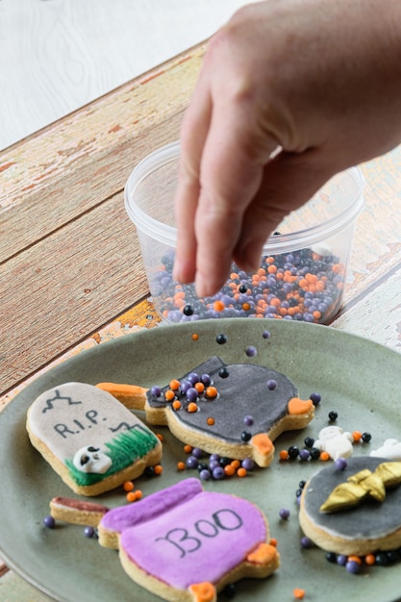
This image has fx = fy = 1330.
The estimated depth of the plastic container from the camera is 64.5 cm.
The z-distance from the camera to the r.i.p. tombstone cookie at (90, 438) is 53.3 cm.
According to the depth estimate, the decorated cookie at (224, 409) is 55.4 cm from the camera.
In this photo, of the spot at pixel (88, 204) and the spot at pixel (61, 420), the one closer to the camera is the spot at pixel (61, 420).
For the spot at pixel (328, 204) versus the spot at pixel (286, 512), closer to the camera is the spot at pixel (286, 512).
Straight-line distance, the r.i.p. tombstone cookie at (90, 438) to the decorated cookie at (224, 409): 5.9 cm.
